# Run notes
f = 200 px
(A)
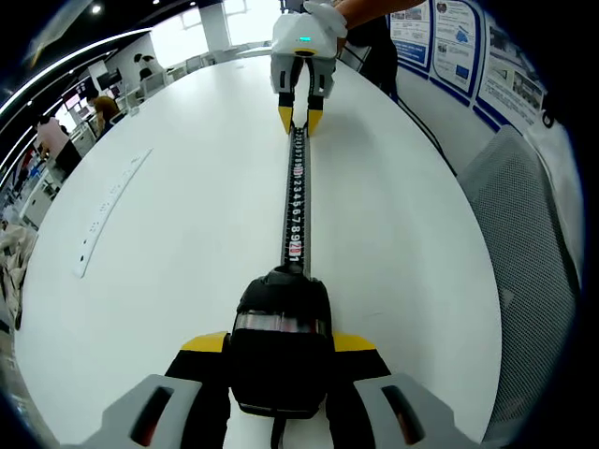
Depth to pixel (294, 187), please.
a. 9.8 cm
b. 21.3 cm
b

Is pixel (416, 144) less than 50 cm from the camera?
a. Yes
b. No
a

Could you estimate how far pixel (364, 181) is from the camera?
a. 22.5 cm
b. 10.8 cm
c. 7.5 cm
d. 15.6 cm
a

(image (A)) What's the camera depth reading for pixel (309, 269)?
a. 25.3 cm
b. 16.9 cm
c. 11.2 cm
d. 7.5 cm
b

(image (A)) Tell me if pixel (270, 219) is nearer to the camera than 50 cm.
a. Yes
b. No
a

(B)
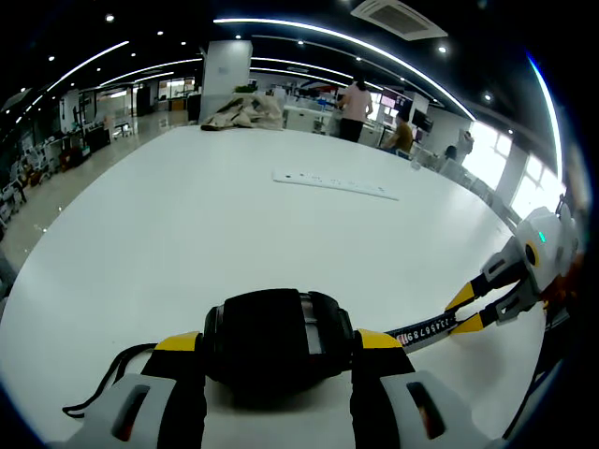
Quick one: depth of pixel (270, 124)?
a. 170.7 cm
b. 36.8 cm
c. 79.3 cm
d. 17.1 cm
c

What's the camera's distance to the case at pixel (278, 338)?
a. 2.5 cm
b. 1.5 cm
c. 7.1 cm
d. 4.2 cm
c

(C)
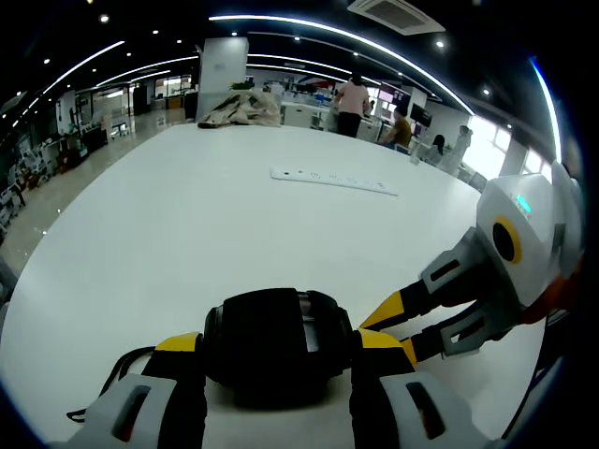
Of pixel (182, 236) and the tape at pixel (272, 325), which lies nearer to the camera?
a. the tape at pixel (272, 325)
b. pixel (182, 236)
a

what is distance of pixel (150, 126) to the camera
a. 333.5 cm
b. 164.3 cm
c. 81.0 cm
a

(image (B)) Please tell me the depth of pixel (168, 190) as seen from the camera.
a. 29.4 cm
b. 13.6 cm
a

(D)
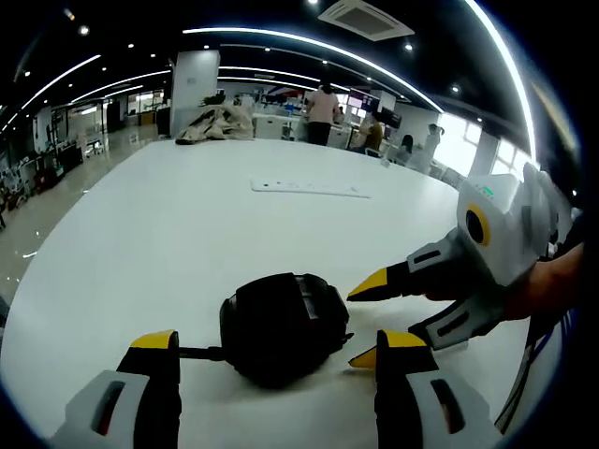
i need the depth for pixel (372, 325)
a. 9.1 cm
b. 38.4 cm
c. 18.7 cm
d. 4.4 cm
c

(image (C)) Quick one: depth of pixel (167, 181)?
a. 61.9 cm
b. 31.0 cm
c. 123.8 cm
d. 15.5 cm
b

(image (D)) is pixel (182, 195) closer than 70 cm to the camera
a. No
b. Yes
b

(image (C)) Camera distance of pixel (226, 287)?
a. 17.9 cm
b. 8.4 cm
a

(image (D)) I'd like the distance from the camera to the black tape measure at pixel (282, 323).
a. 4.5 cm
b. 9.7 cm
b

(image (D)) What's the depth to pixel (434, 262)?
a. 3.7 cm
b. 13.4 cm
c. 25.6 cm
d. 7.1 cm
b

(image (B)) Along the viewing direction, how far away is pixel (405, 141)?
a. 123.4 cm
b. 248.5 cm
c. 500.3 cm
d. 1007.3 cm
b

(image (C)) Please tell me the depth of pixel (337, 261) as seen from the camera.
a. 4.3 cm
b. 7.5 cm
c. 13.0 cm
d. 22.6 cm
d

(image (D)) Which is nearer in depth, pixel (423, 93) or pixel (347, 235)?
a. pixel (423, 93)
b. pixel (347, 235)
b

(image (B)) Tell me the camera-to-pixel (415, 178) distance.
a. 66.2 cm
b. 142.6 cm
a

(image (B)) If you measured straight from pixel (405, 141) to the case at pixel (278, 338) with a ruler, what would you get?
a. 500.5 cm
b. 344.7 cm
b

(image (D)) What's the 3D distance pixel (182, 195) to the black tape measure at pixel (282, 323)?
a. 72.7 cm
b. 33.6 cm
b

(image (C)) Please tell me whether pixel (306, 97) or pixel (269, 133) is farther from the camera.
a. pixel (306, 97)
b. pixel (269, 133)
a

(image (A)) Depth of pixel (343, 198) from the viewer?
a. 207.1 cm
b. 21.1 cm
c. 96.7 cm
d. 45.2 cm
b

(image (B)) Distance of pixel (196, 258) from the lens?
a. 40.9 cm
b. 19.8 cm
b

